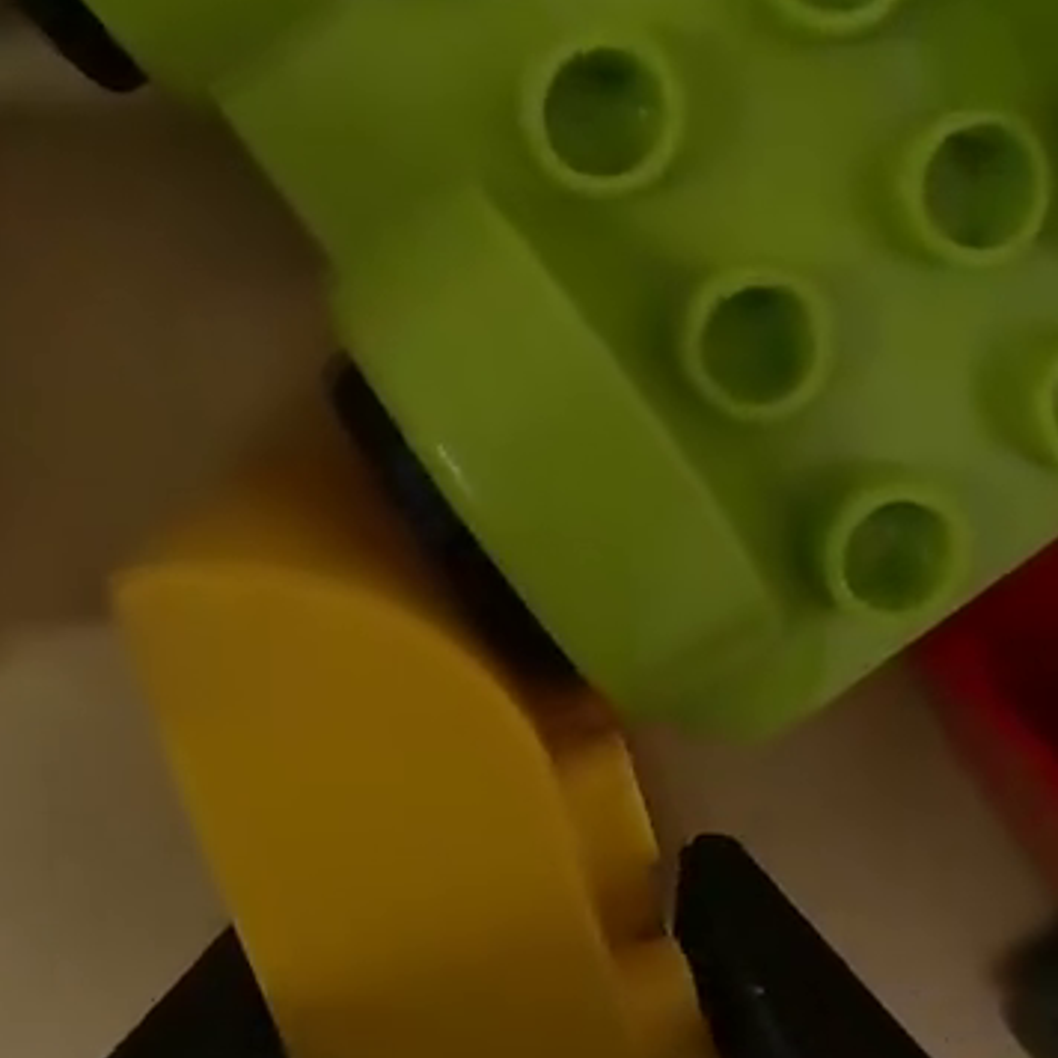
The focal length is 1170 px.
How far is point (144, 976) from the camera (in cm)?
10.0
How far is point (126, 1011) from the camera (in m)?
0.101
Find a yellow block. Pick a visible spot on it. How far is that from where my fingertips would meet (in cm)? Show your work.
Where the fingertips would meet: pixel (518, 910), depth ≈ 9.5 cm
Yellow block: pixel (432, 863), depth ≈ 6.3 cm
Forward = object depth − fingertip depth = 6.3 − 9.5 = -3.2 cm
Right of the fingertips ≈ -0.5 cm
Down from the fingertips ≈ -1.4 cm
Distance = √(forward² + right² + down²) = √((-3.2)² + (-0.5)² + (-1.4)²) = 3.5 cm
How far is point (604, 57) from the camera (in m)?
0.068
